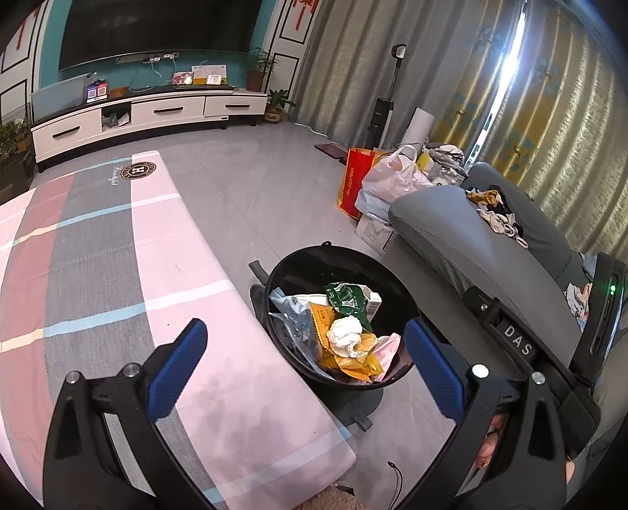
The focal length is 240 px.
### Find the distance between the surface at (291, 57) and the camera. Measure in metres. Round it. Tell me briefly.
Measured from the camera, the surface at (291, 57) is 1.9m away.

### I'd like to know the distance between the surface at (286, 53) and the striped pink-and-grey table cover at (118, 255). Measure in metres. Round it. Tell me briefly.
Going straight from the surface at (286, 53) to the striped pink-and-grey table cover at (118, 255) covers 2.6m.

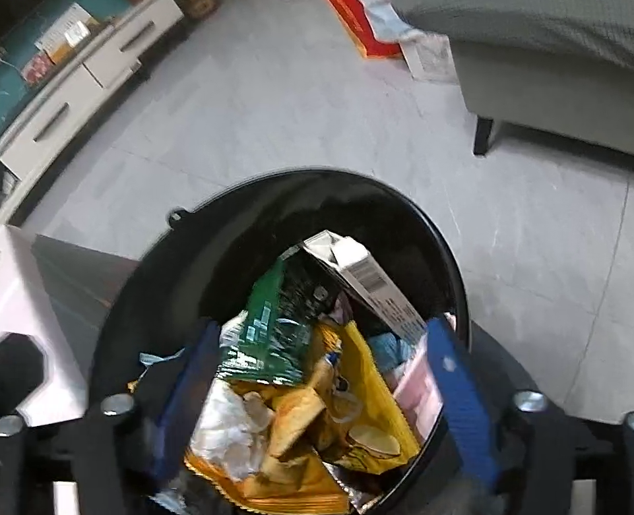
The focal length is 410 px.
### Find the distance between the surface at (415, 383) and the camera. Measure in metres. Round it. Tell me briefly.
Measured from the camera, the surface at (415, 383) is 0.2m away.

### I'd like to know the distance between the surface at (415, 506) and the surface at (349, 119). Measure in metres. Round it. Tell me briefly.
Going straight from the surface at (415, 506) to the surface at (349, 119) covers 0.9m.

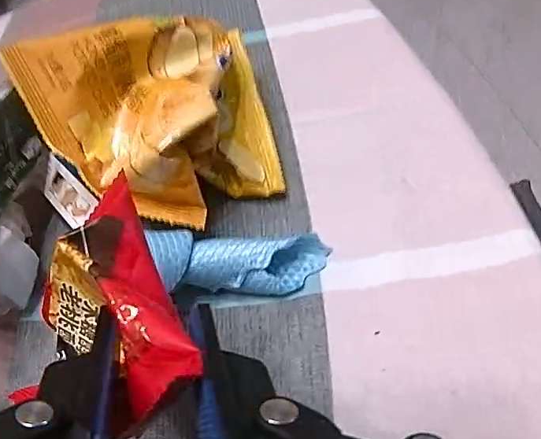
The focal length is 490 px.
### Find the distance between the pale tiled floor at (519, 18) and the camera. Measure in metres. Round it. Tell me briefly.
Measured from the camera, the pale tiled floor at (519, 18) is 1.0m away.

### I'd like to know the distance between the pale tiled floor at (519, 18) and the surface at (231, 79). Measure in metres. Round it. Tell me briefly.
Going straight from the pale tiled floor at (519, 18) to the surface at (231, 79) covers 1.1m.

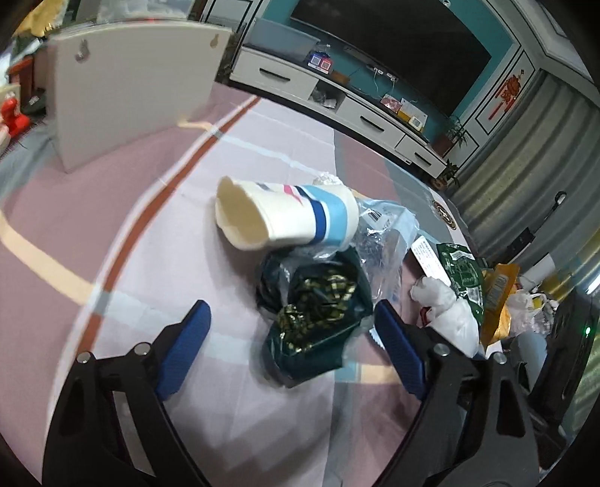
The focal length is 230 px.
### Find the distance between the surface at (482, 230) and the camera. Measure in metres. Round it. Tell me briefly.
Measured from the camera, the surface at (482, 230) is 1.8m away.

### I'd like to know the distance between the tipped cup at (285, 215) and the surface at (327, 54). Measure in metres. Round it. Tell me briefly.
Going straight from the tipped cup at (285, 215) to the surface at (327, 54) covers 2.0m.

